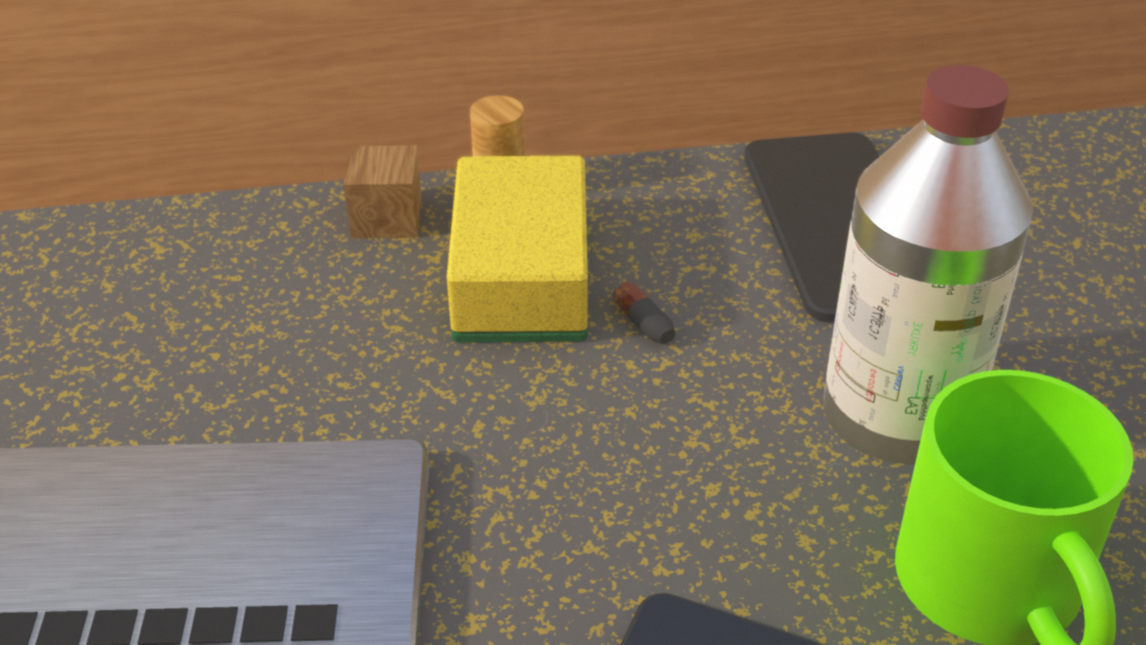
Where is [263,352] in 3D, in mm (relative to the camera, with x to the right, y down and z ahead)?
(-146, 14, 664)

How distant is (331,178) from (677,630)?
727 mm

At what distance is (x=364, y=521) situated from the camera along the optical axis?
570 mm

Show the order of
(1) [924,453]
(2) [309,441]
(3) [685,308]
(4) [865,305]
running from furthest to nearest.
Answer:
1. (3) [685,308]
2. (2) [309,441]
3. (4) [865,305]
4. (1) [924,453]

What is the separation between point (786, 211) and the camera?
0.732 metres

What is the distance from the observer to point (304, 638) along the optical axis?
1.724 ft

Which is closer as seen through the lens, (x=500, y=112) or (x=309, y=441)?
(x=309, y=441)

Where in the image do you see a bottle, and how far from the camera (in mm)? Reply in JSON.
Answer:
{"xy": [927, 266], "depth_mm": 539}

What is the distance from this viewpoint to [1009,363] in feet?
2.154

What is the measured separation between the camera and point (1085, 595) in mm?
480

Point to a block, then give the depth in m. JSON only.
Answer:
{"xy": [383, 191], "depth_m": 0.711}

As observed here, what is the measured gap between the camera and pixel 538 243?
66.1 centimetres

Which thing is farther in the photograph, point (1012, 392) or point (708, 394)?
point (708, 394)

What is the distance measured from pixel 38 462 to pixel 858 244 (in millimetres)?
354

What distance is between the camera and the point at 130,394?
643 millimetres

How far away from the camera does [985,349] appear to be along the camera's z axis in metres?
0.575

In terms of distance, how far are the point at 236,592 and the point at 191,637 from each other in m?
0.025

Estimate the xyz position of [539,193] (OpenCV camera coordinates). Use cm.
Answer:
(-1.6, -6.3, 69.1)

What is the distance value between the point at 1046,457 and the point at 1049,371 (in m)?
0.104
